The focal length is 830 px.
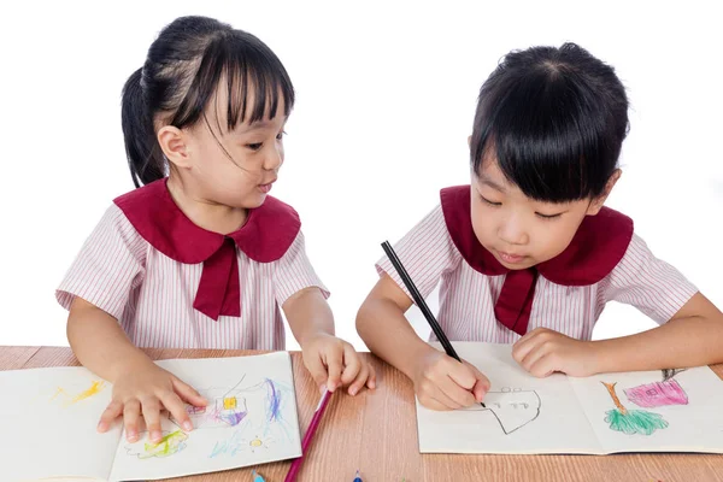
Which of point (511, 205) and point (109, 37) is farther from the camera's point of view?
point (109, 37)

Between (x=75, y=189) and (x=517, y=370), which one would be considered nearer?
(x=517, y=370)

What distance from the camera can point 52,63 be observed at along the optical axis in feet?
13.3

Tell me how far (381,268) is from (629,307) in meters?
1.96

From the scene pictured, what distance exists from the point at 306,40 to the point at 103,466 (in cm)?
350

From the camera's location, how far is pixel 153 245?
48.6 inches

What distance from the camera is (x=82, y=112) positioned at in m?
3.93

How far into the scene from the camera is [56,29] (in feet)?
13.6

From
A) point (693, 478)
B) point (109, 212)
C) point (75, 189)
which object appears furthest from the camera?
point (75, 189)

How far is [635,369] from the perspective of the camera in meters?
1.10

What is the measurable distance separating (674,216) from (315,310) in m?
2.64

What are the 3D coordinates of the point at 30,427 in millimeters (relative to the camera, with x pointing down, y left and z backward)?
(214, 381, -953)

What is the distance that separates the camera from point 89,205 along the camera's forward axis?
3.36 m

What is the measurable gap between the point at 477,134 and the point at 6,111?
3316 millimetres

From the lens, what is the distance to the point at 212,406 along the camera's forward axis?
99 cm

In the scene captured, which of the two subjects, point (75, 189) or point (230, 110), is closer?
point (230, 110)

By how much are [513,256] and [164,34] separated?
1.99 feet

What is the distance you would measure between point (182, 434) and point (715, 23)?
14.2ft

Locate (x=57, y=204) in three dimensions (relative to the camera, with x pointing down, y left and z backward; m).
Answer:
(-0.15, 1.23, -3.34)

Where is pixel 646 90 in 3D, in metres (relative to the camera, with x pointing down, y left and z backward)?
(-0.78, -1.49, -4.31)

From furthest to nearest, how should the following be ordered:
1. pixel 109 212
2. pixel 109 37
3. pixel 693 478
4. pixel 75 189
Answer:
1. pixel 109 37
2. pixel 75 189
3. pixel 109 212
4. pixel 693 478

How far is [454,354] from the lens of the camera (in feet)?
3.53

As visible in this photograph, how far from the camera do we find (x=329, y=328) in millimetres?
1207
